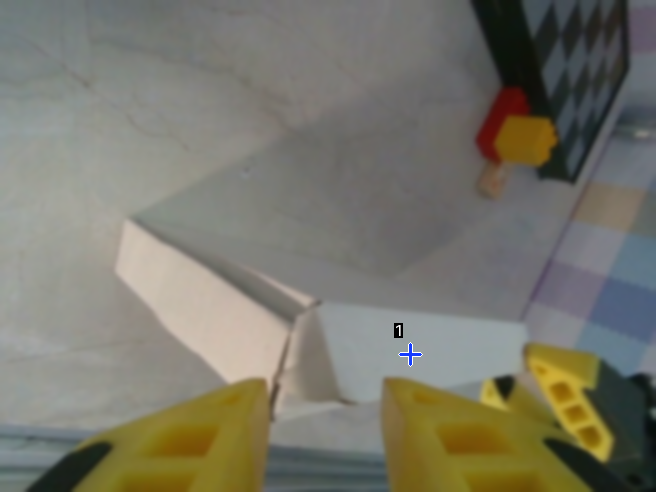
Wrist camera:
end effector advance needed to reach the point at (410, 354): 36 millimeters
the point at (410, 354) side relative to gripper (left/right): Right
